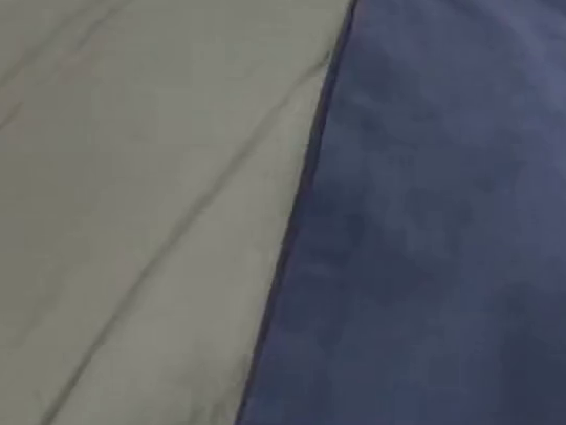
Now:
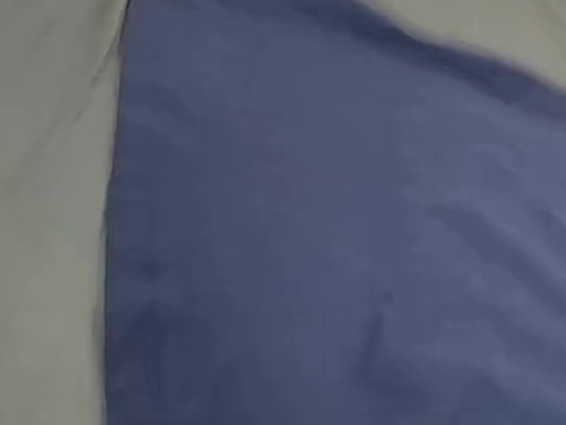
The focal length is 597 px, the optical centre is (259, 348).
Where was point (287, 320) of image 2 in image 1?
out of view
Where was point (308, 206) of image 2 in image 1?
out of view
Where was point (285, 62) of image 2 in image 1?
out of view
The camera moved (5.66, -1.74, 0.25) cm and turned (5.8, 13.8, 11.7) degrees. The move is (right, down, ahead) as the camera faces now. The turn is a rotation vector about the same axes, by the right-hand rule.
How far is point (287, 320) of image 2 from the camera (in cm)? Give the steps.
Same point in image 1: out of view, so can't triangulate
Depth by eye ≈ 24.3 cm
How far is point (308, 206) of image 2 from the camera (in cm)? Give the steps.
Same point in image 1: out of view, so can't triangulate
Depth by eye ≈ 28.5 cm
